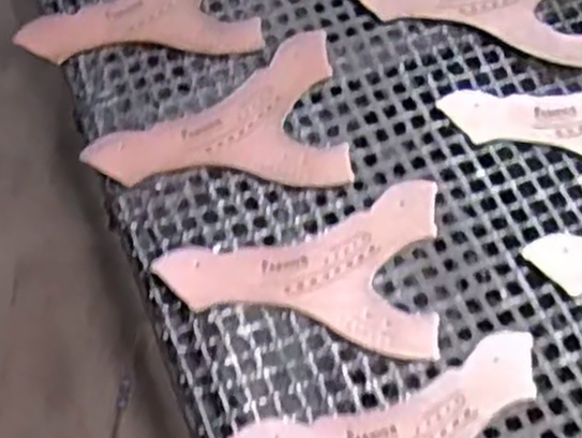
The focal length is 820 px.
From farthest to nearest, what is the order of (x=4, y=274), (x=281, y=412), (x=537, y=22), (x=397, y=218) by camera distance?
(x=4, y=274) > (x=537, y=22) > (x=397, y=218) > (x=281, y=412)

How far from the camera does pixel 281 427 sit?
0.56m

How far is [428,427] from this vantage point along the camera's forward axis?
56.7cm

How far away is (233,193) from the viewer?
639 millimetres

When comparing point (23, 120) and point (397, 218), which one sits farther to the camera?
point (23, 120)

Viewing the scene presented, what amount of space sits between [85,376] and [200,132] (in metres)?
0.77

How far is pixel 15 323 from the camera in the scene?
4.388 feet

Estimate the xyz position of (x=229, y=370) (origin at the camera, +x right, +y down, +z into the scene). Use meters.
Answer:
(-0.043, 0.106, 0.574)

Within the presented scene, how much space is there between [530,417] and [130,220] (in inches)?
12.61

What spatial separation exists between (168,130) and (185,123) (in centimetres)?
1.5

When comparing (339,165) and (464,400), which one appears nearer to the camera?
(464,400)

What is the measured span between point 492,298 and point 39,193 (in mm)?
1012

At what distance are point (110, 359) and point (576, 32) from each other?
890mm

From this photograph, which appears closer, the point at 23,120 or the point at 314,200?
the point at 314,200

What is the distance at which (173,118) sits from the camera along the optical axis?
0.66m

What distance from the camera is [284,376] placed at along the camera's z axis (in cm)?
57.7

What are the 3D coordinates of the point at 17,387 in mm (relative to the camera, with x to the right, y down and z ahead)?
(-436, 268, 1292)

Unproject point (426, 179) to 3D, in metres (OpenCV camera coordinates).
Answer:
(0.106, -0.031, 0.652)

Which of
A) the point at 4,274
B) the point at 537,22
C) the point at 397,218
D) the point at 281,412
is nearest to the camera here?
the point at 281,412

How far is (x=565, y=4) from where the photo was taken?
0.72 m

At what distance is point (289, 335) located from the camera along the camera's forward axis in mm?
592

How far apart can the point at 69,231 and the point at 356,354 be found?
0.92 metres

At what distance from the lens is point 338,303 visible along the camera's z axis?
1.974 feet
